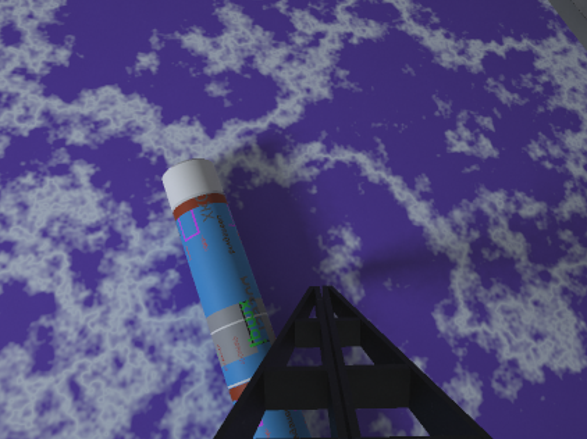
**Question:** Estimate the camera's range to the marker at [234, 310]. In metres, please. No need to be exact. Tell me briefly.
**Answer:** The camera is separated from the marker at [234, 310] by 0.14 metres.

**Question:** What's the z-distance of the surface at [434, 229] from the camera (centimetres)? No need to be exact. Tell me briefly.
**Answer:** The camera is separated from the surface at [434, 229] by 18 centimetres.

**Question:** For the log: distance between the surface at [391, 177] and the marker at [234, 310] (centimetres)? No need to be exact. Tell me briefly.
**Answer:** The distance separating the surface at [391, 177] and the marker at [234, 310] is roughly 8 centimetres.

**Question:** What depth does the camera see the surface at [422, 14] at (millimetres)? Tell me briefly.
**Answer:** The estimated depth of the surface at [422, 14] from the camera is 222 millimetres.

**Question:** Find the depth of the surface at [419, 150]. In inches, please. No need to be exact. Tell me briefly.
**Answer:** From the lens, the surface at [419, 150] is about 8 inches away.

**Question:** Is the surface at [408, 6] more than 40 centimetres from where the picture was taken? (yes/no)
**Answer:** no

